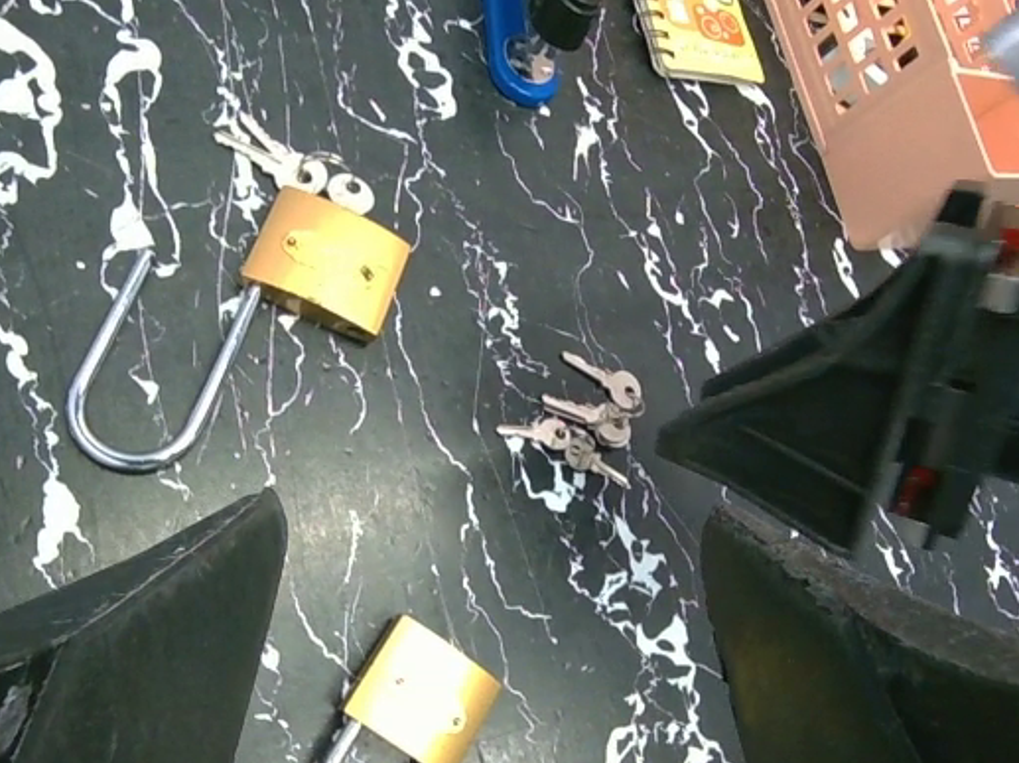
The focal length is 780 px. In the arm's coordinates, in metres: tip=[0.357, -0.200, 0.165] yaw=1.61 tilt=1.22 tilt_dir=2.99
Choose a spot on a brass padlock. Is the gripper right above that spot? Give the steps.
Brass padlock: pixel (424, 696)
Where the gripper would land: (302, 581)
Error right in the picture ~ 0.041 m
Error up in the picture ~ -0.040 m
Picture right, in the arm's axes = (cos(yaw), sin(yaw)) = (cos(1.61), sin(1.61)) = (-0.039, 0.999)
Picture up, in the arm's axes = (-sin(yaw), cos(yaw)) = (-0.999, -0.039)
Move = error right * picture right + error up * picture up = 0.041 * (-0.039, 0.999) + (-0.040) * (-0.999, -0.039) = (0.038, 0.043) m
Goal = tip + move = (0.357, -0.200) + (0.038, 0.043) = (0.395, -0.157) m
Distance to move = sqrt(0.038**2 + 0.043**2) = 0.057 m
Lined up (within 0.02 m)? 0.057 >= 0.02, so no
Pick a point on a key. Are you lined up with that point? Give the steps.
Key: pixel (621, 385)
Where the gripper would land: (302, 581)
Error right in the picture ~ 0.141 m
Error up in the picture ~ 0.097 m
Picture right, in the arm's axes = (cos(yaw), sin(yaw)) = (cos(1.61), sin(1.61)) = (-0.039, 0.999)
Picture up, in the arm's axes = (-sin(yaw), cos(yaw)) = (-0.999, -0.039)
Move = error right * picture right + error up * picture up = 0.141 * (-0.039, 0.999) + 0.097 * (-0.999, -0.039) = (-0.102, 0.137) m
Goal = tip + move = (0.357, -0.200) + (-0.102, 0.137) = (0.255, -0.063) m
Distance to move = sqrt((-0.102)**2 + 0.137**2) = 0.171 m
Lined up (within 0.02 m)? 0.171 >= 0.02, so no
